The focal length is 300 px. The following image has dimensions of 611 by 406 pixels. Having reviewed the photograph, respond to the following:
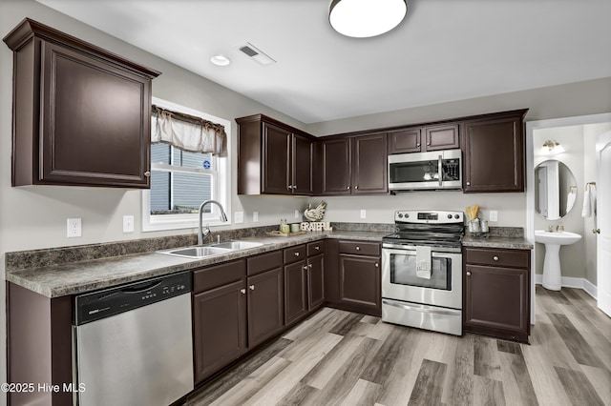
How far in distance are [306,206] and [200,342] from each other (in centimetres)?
280

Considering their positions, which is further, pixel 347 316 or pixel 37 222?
pixel 347 316

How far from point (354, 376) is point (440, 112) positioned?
315cm

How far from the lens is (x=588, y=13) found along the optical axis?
2.01m

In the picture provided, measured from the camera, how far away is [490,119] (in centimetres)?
321

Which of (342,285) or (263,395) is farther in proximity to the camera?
(342,285)

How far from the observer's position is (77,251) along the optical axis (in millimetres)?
1993

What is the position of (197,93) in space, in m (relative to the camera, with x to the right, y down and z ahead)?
(-1.03, -1.04, 2.88)

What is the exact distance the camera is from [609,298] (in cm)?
340

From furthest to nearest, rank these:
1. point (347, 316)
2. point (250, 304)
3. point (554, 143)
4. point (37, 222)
point (554, 143)
point (347, 316)
point (250, 304)
point (37, 222)

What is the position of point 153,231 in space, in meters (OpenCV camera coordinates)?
(-1.24, 0.23, 2.46)

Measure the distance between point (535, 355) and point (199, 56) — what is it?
12.6 feet

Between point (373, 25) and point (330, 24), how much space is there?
30 cm

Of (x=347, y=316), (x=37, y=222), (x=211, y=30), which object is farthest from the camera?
(x=347, y=316)

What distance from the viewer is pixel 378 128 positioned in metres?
4.10

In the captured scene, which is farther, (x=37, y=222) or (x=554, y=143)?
(x=554, y=143)

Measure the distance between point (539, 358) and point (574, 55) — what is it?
2.59 metres

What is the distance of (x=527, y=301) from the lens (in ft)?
9.19

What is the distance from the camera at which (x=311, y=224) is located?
13.9ft

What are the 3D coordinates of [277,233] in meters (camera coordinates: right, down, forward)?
(-0.34, 0.37, 3.65)

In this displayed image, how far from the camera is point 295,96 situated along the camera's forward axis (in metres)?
3.54

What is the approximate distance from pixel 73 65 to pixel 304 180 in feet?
8.81

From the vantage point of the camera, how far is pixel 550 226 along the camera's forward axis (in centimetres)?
473
